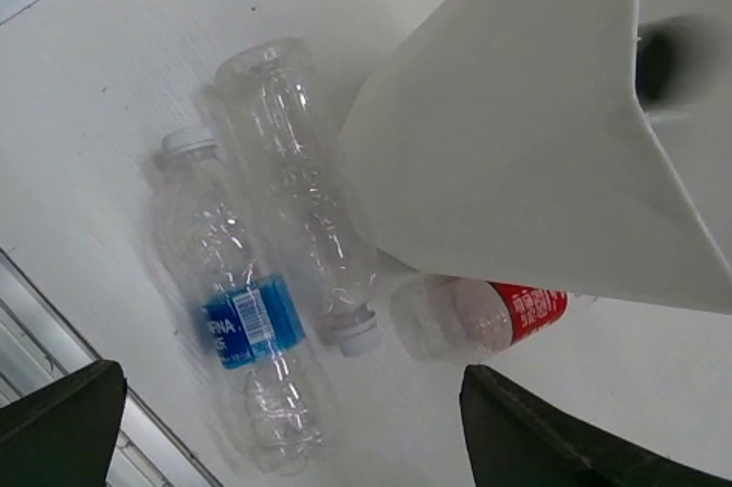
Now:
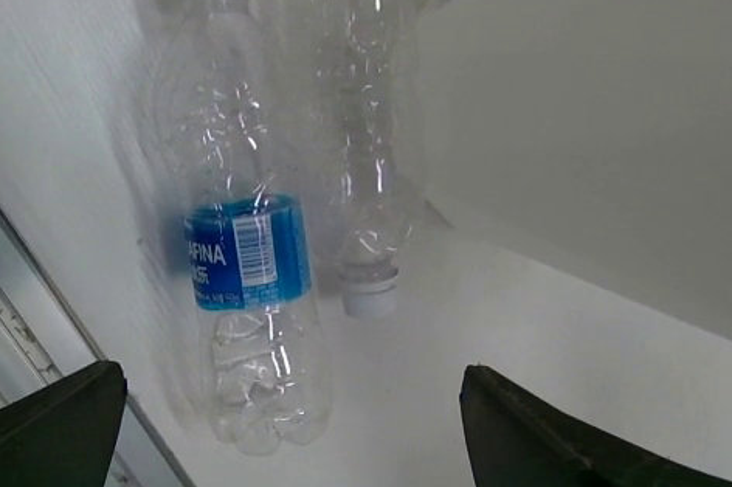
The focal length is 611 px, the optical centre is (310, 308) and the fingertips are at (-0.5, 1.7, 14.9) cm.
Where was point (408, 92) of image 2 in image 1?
[341, 182]
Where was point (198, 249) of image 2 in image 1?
[214, 325]
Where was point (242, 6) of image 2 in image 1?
[211, 154]
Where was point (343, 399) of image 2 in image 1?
[356, 422]
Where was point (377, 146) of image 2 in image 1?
[328, 225]
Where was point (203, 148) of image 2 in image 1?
[203, 253]
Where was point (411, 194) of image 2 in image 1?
[366, 251]
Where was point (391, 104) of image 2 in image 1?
[331, 193]
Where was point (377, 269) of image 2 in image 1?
[357, 315]
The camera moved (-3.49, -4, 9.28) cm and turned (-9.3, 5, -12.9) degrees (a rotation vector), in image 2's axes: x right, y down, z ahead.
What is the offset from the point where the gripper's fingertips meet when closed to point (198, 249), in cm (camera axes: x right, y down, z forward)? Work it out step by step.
Same point in image 1: (214, 325)
Lens distortion: small
Without the rotation = (214, 325) rotated by (9.3, -5, 12.9) degrees = (167, 197)
Parallax in y = 197 - 249 = -52 px
Pixels from centre = 197 - 308 = -111 px
Depth = (focal length × move down - pixels from centre × move ahead) / parallax = (611 × (-4) - (-111) × 9.28) / (-52) = (-2444 - (-1030.08)) / (-52) = -1413.92 / (-52) = 27.2 cm
Right of the camera = (x - centre x) × depth / focal length = (198 - 310) × 27.2 / 611 = -5.0 cm
Down from the camera = (y - centre y) × depth / focal length = (249 - 308) × 27.2 / 611 = -2.6 cm
From the fingertips = (right, down, depth) - fingertips = (-5.0, -2.6, 27.2) - (-0.5, 1.7, 14.9) = (-4.5, -4.3, 12.3) cm
Between the fingers? no
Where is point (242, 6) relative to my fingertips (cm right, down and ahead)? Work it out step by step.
Same point in image 1: (211, 154)
Lens distortion: small
Without the rotation = (211, 154) rotated by (9.3, -5, 12.9) degrees = (200, 14)
Parallax in x = 200 - 242 = -42 px
Pixels from centre = 200 - 310 = -110 px
Depth = (focal length × move right - pixels from centre × move ahead) / parallax = (611 × (-3.49) - (-110) × 9.28) / (-42) = (-2132.39 - (-1020.8)) / (-42) = -1111.59 / (-42) = 26.5 cm
Right of the camera = (x - centre x) × depth / focal length = (242 - 310) × 26.5 / 611 = -2.9 cm
Down from the camera = (y - centre y) × depth / focal length = (6 - 308) × 26.5 / 611 = -13.1 cm
From the fingertips = (right, down, depth) - fingertips = (-2.9, -13.1, 26.5) - (-0.5, 1.7, 14.9) = (-2.4, -14.8, 11.6) cm
Between the fingers? no
